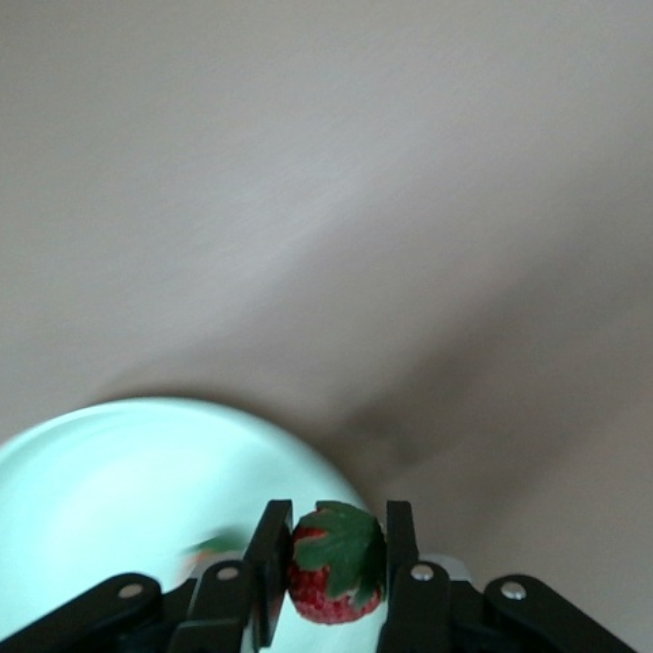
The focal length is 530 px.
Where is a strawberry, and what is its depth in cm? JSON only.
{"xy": [335, 566], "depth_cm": 13.5}
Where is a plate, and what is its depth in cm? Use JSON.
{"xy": [80, 505], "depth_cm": 24.0}
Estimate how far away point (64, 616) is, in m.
0.100
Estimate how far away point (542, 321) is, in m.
0.237
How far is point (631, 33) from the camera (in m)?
0.219
